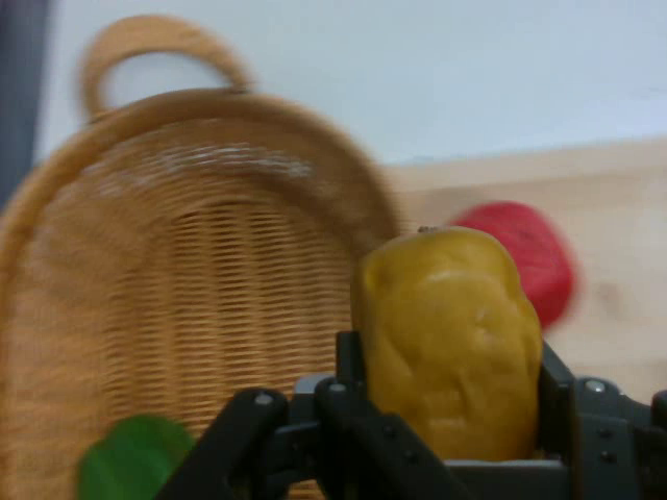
In the real scene, pixel <452, 30> and pixel <230, 324> are separated by 26.0 cm, point to point.
The distance between the camera and pixel <627, 173> comes out to 40.1 cm.
Between pixel <454, 48> and pixel <147, 28>, the distance is 21.3 cm.
